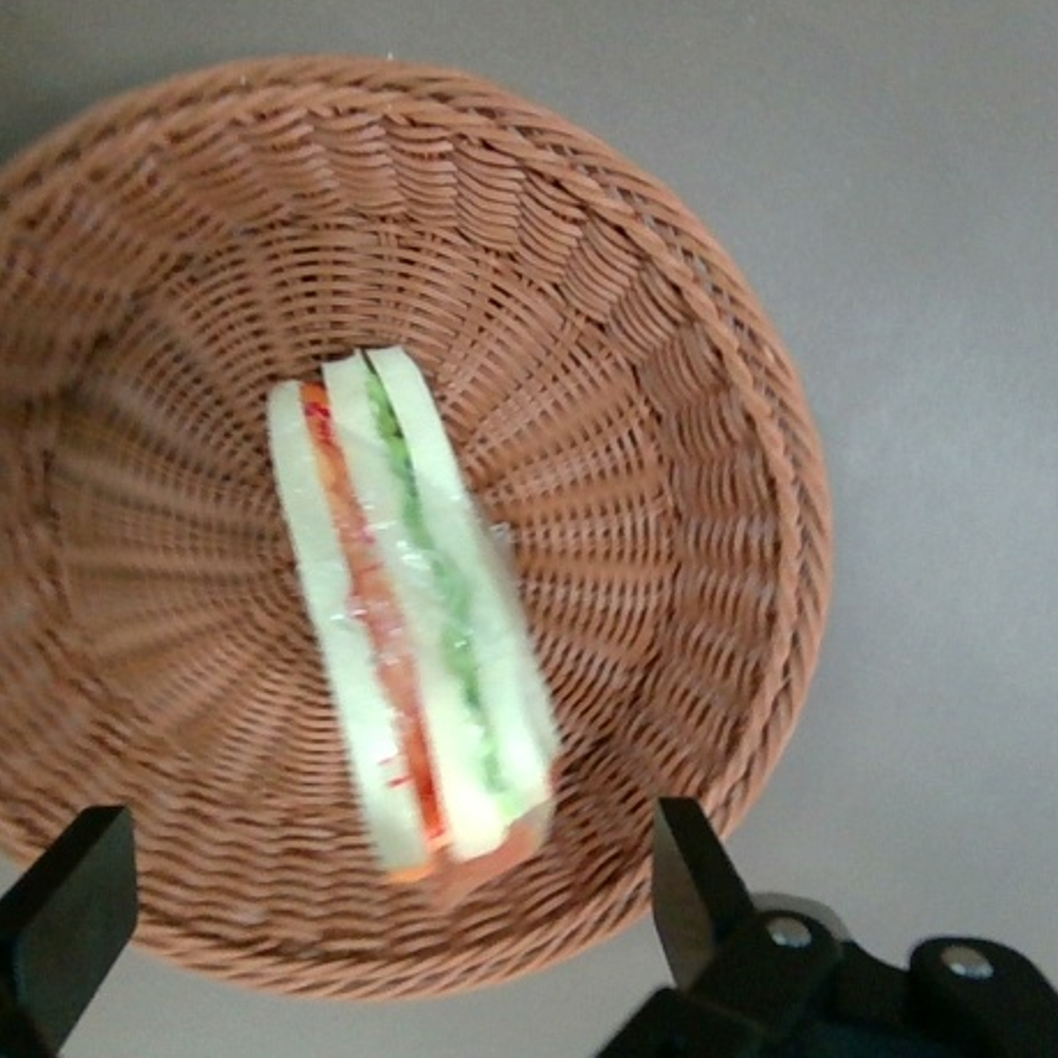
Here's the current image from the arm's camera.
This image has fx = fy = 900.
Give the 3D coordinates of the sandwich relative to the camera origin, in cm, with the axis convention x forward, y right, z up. (22.3, -2.1, -4.0)
